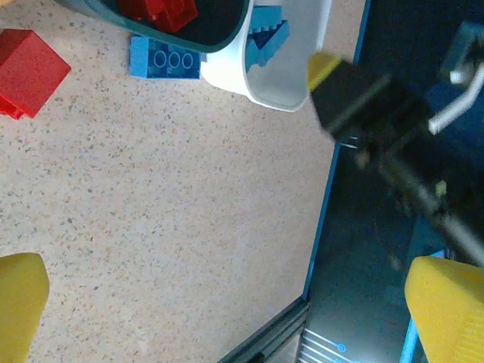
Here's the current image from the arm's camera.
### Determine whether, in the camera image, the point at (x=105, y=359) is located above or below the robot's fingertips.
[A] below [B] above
A

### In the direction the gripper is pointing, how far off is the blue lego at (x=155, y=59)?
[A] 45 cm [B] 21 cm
B

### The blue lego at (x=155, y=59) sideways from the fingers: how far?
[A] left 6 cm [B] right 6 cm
A

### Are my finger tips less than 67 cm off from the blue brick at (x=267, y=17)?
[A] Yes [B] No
A

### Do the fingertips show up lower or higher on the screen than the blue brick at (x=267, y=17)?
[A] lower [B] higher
A

